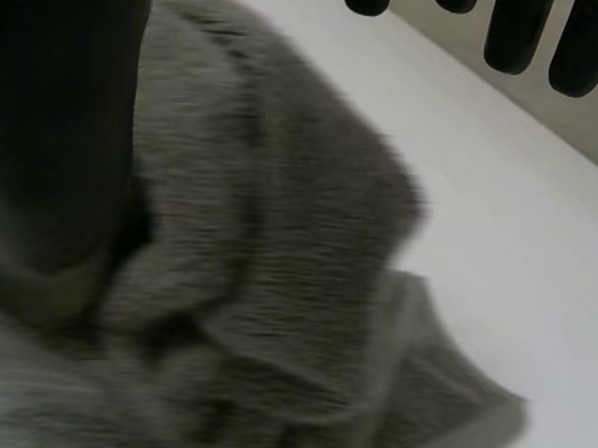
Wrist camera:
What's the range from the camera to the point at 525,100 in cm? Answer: Approx. 77.3 cm.
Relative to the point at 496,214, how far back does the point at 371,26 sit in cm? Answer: Approx. 29.6 cm.
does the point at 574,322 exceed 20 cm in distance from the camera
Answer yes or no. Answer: Yes.
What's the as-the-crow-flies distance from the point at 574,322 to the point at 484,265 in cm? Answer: Approx. 8.7 cm.
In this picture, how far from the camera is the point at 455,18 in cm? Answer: Approx. 84.3 cm.
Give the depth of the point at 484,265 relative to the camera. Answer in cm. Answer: Approx. 48.3 cm.
